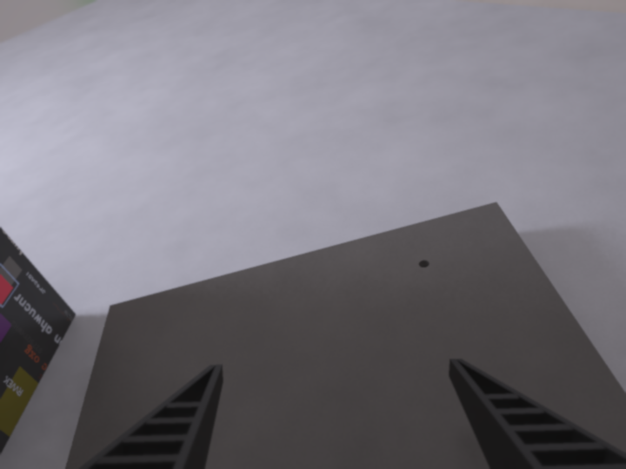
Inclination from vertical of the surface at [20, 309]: 0°
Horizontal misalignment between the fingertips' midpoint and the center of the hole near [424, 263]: 7 cm
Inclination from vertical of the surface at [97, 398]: 90°
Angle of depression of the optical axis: 39°
